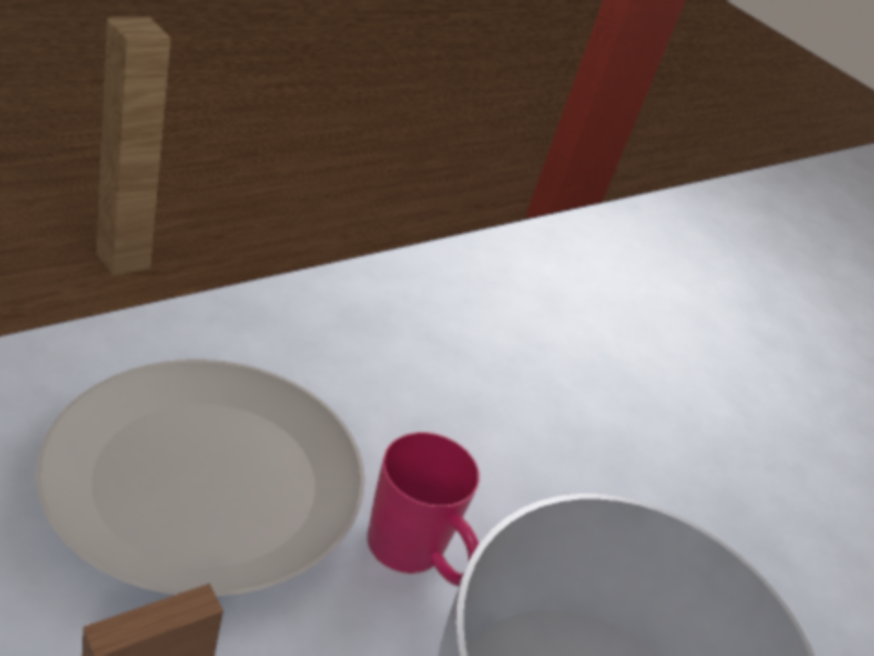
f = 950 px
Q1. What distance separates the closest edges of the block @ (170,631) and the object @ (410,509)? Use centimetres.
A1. 13.0cm.

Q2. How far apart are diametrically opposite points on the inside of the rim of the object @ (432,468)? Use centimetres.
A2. 6.9cm.

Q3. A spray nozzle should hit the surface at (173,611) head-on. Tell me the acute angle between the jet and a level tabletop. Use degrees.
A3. 90 degrees.

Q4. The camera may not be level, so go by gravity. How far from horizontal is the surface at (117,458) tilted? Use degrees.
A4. 0 degrees.

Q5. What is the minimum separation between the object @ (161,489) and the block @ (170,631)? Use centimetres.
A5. 0.9cm.

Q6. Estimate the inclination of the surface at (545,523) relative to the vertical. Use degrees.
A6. 2 degrees.

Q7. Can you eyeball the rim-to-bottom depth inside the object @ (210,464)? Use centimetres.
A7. 1.7cm.

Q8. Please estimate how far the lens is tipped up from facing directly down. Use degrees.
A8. 53 degrees.

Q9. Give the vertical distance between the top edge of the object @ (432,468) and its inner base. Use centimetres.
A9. 7.9cm.

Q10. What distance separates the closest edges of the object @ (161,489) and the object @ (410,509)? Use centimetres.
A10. 0.8cm.

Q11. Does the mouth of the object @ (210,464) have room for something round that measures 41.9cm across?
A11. No.

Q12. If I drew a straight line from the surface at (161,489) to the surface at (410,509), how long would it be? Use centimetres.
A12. 18.8cm.

